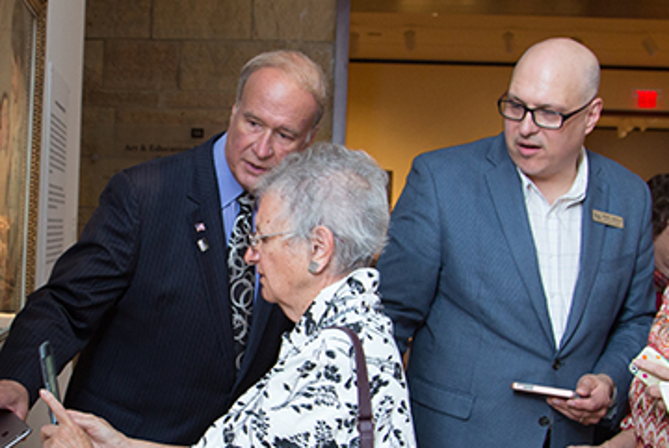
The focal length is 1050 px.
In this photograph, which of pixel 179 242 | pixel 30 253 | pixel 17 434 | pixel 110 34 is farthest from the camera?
pixel 110 34

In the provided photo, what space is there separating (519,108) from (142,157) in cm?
483

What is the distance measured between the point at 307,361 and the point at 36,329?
98 cm

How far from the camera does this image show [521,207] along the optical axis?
2.98m

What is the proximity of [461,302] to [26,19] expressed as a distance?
1508 mm

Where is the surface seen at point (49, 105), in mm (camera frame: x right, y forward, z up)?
(-995, 3602, 417)

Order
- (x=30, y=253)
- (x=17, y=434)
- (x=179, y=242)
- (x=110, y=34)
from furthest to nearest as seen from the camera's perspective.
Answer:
1. (x=110, y=34)
2. (x=30, y=253)
3. (x=179, y=242)
4. (x=17, y=434)

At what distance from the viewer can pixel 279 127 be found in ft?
9.36

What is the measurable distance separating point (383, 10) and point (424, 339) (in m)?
5.97

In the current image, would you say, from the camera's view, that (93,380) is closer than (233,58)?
Yes

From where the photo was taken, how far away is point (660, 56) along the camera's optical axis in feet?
49.6

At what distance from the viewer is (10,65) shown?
2.79 meters

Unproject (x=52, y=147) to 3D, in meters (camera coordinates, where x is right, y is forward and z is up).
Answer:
(-1.04, 3.81, 0.28)

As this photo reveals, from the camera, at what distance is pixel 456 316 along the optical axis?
298 cm

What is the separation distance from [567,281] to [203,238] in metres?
1.03

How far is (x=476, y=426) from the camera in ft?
9.59

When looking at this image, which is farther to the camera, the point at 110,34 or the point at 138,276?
the point at 110,34

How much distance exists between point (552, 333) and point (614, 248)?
1.07 feet

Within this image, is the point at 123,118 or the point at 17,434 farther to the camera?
the point at 123,118

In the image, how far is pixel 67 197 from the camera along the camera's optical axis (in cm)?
460

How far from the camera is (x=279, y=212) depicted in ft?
6.74

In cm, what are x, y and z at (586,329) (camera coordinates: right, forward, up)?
(69, 302, -30)

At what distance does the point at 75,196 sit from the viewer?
4878 millimetres
